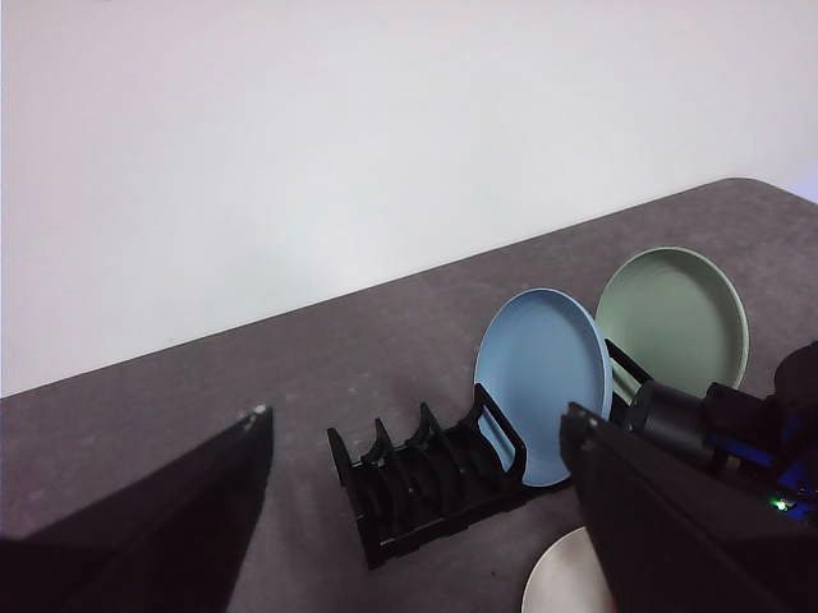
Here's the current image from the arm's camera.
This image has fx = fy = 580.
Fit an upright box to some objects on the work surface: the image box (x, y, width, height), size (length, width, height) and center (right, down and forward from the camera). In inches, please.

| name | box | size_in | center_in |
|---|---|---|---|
| black dish rack | [327, 383, 237, 185] | [7.6, 4.9, 2.8] | [1.1, 6.5, 23.8] |

